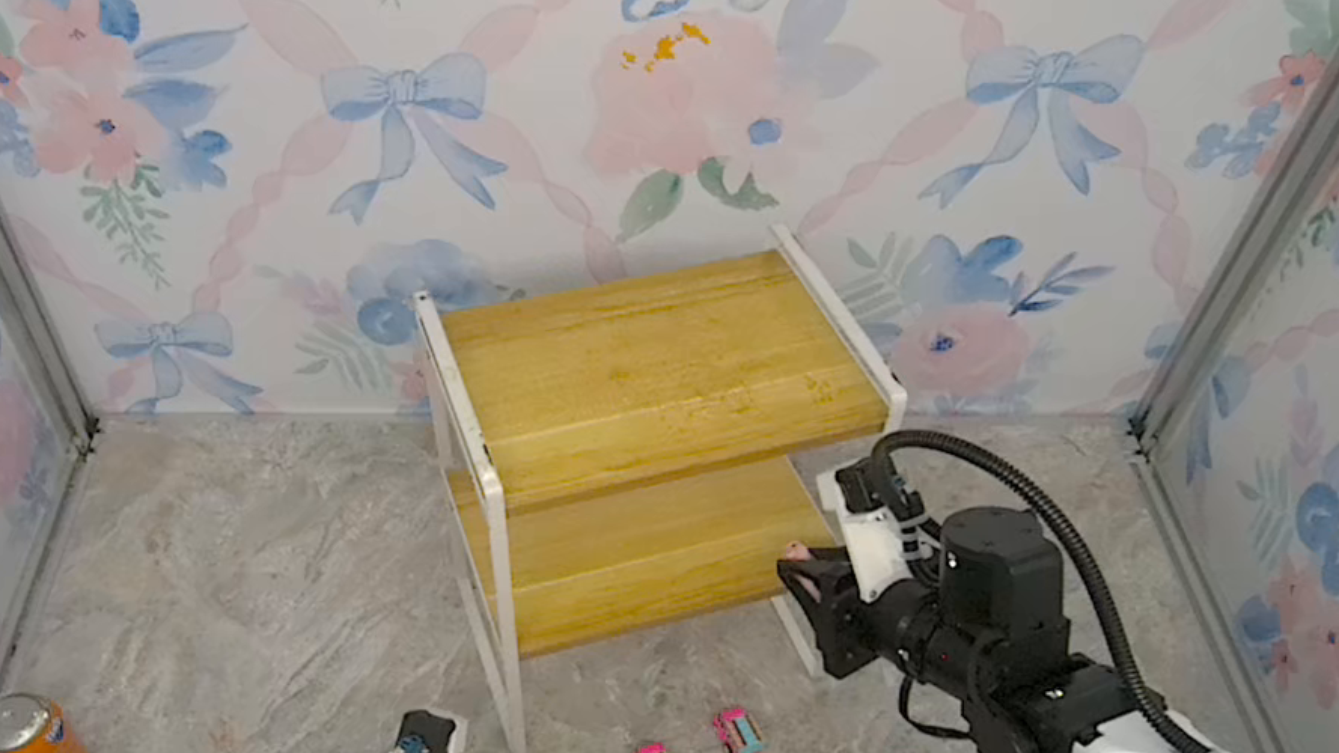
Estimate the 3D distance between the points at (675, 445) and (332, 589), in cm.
46.2
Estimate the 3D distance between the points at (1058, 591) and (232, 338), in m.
0.858
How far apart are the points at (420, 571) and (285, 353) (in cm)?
29.1
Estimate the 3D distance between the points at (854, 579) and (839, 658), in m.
0.057
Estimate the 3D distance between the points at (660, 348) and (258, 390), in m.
0.583
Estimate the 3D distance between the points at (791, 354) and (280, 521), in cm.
56.9
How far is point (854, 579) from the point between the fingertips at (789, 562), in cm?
10.6
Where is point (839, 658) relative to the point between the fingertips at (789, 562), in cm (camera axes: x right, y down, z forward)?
1.5, 6.4, -8.8
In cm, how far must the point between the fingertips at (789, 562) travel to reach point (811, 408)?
13.2
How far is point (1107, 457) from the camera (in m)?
1.199
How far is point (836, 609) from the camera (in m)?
0.742
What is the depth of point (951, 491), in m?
1.170
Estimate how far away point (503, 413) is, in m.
0.774
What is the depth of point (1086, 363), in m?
1.201
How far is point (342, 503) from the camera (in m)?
1.158
